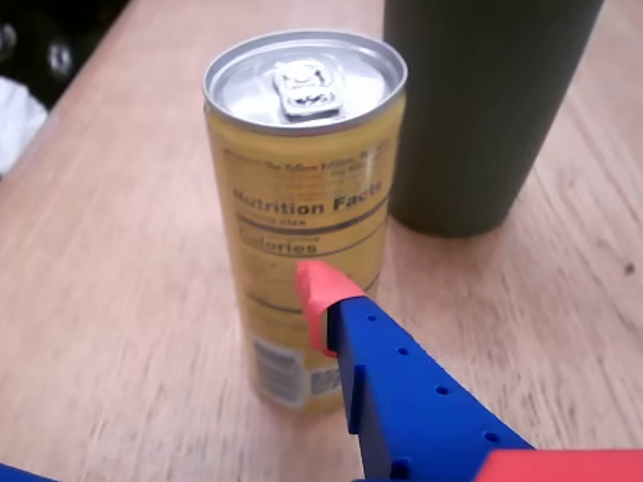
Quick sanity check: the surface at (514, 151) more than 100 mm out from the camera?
yes
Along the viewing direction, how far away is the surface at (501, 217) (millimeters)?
The estimated depth of the surface at (501, 217) from the camera is 295 mm.
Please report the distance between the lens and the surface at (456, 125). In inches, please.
The estimated depth of the surface at (456, 125) from the camera is 9.5 in.
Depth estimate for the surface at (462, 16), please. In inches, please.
The surface at (462, 16) is at a depth of 8.2 in.
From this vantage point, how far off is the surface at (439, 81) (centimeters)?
The surface at (439, 81) appears at a camera distance of 23.1 cm.
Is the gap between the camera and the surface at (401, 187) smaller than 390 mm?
yes
